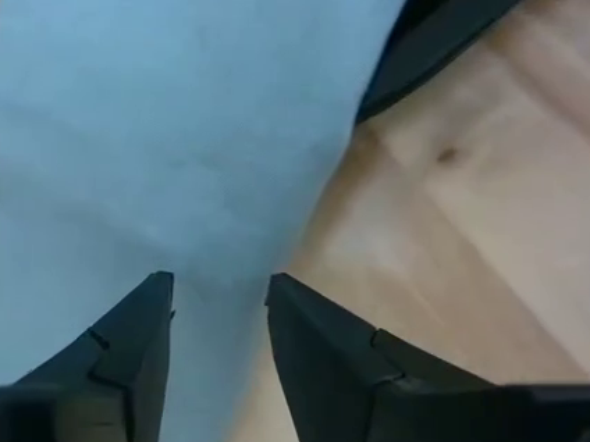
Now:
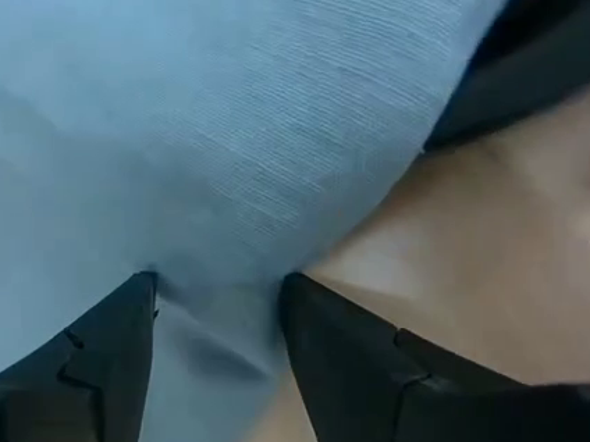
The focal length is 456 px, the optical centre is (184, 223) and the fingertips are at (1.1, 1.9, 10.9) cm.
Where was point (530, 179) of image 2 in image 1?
[397, 154]
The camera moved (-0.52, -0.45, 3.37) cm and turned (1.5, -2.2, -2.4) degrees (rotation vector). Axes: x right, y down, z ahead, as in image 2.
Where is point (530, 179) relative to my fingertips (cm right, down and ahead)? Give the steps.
Same point in image 1: (397, 154)
Lens distortion: small
With the camera's turn undone = (397, 154) rotated by (-1.5, 2.2, 2.4) degrees = (420, 174)
Shift in x = 420 − 530 = -110 px
Pixels from centre = 420 − 184 = 236 px
Depth = (focal length × move right − pixels from centre × move ahead) ÷ shift = (456 × (-0.52) − 236 × 3.37) ÷ (-110) = (-237.12 − 795.32) ÷ (-110) = -1032.44 ÷ (-110) = 9.4 cm
Right of the camera = (x − centre x) × depth ÷ focal length = (530 − 184) × 9.4 ÷ 456 = 7.1 cm
Down from the camera = (y − centre y) × depth ÷ focal length = (179 − 223) × 9.4 ÷ 456 = -0.9 cm
From the fingertips = (right, down, depth) − fingertips = (7.1, -0.9, 9.4) − (1.1, 1.9, 10.9) = (6.0, -2.8, -1.5) cm
Between the fingers? no
